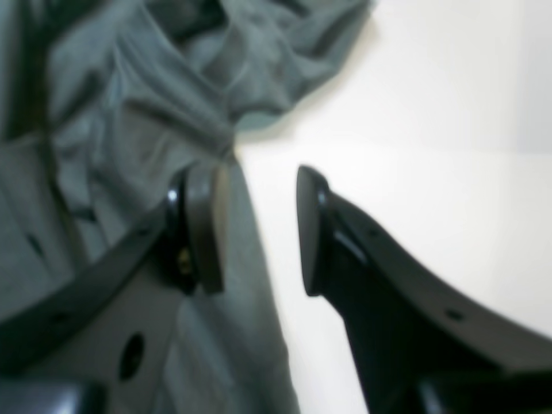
how far between the bare white table at pixel column 437, row 144 and point column 244, row 101
A. 8.3 centimeters
B. 15.8 centimeters
Answer: B. 15.8 centimeters
camera distance: the bare white table at pixel column 437, row 144 less than point column 276, row 213?
A. Yes
B. No
Answer: B. No
depth of point column 524, row 318
A. 8.9 centimeters
B. 15.1 centimeters
C. 25.9 centimeters
Answer: C. 25.9 centimeters
What is the distance between the camera and point column 329, row 123?
A. 11.7 centimeters
B. 23.6 centimeters
C. 8.2 centimeters
D. 16.6 centimeters
Answer: B. 23.6 centimeters
Using depth, how far is point column 81, row 187 from point column 264, row 117?
A. 42.6 centimeters
B. 76.7 centimeters
C. 23.6 centimeters
D. 13.1 centimeters
Answer: D. 13.1 centimeters
